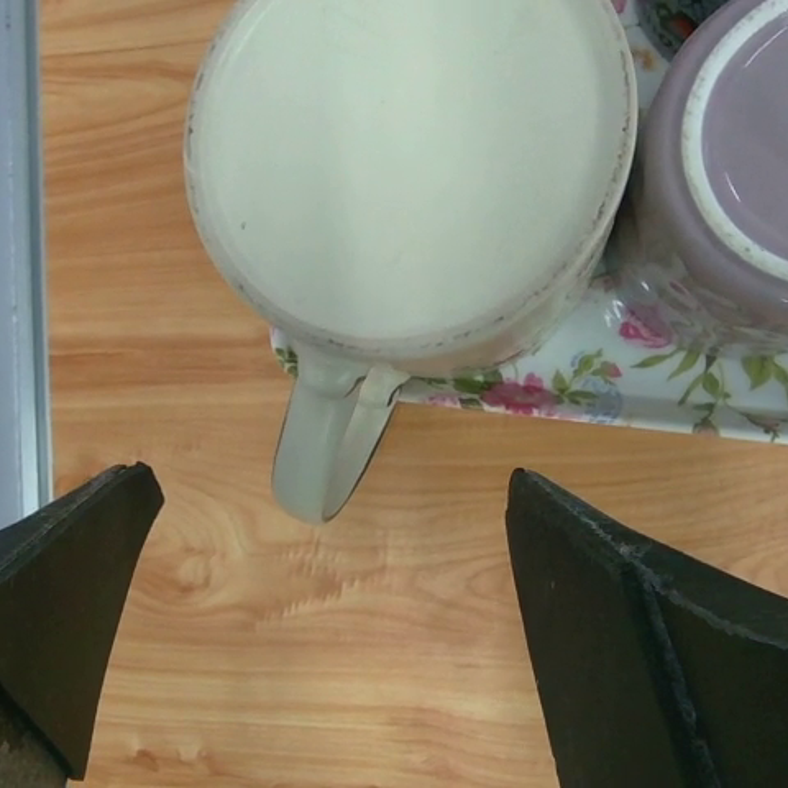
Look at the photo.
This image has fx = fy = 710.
Prompt: If you rotated this photo by 180 degrees, would the handle near (342, 403) be the lower of the two, compared with the mug near (409, 135)? Format: JSON
Response: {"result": "no"}

Prompt: Turn the image a quarter turn anticlockwise: which of the handle near (342, 403) or the mug near (409, 135) is then nearer the right-hand edge? Format: JSON
Response: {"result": "the handle"}

